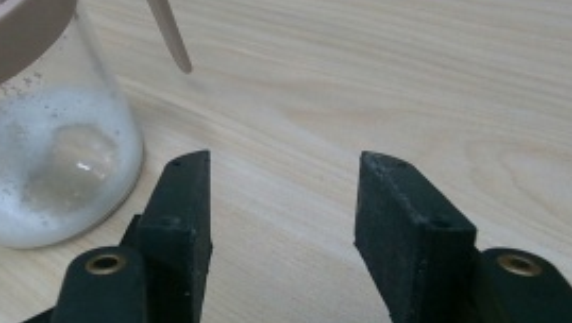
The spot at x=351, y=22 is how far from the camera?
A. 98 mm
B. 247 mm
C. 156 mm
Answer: B.
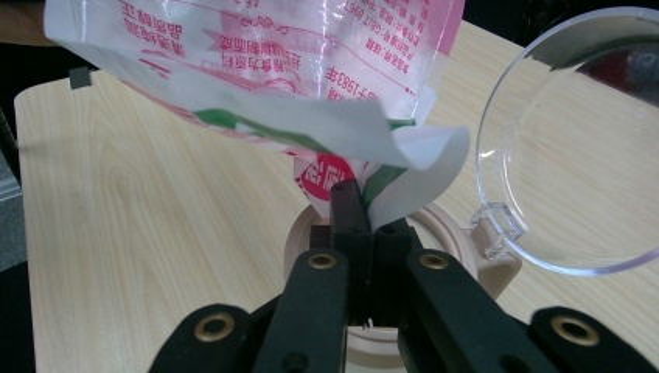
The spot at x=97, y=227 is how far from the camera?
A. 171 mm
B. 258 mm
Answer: B.
